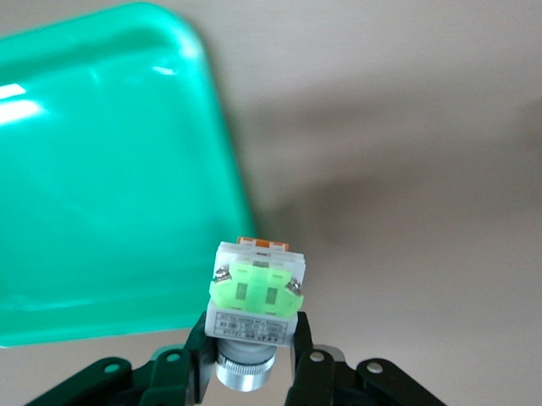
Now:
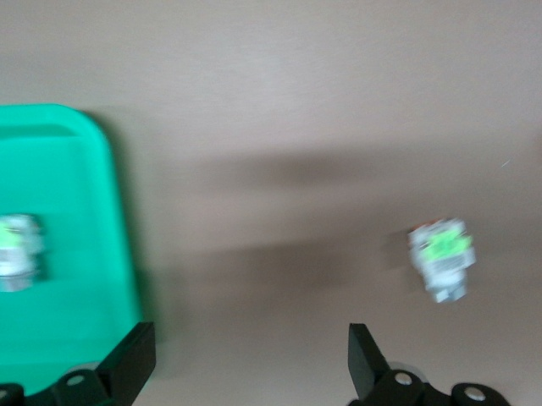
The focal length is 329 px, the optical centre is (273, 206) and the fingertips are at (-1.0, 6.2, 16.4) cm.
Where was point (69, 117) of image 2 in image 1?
[156, 18]
